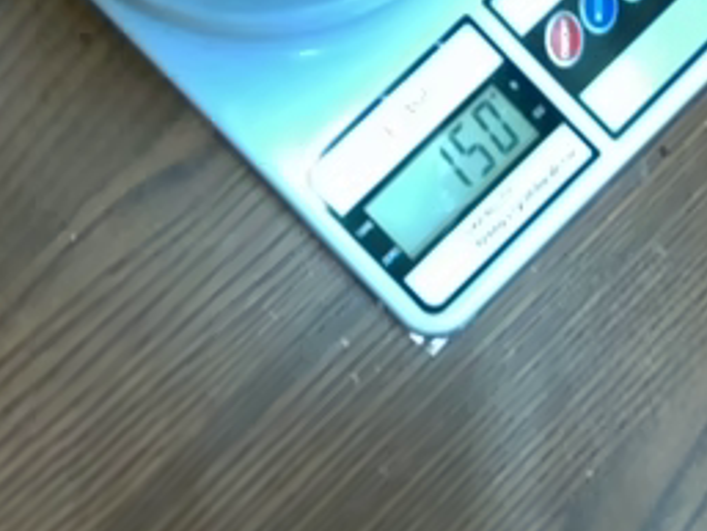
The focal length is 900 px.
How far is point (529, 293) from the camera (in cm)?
26.6
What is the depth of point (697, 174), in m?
0.272
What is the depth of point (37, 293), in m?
0.266
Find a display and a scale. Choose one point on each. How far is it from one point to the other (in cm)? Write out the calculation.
Display: pixel (488, 136), depth ≈ 25.6 cm
Scale: pixel (438, 81), depth ≈ 25.5 cm
Difference in the image plane ≈ 2.1 cm
Depth difference = 25.6 - 25.5 = 0.1 cm
Straight-line distance = √(difference in the image plane² + depth difference²) = √(2.1² + 0.1²) = 2.1 cm
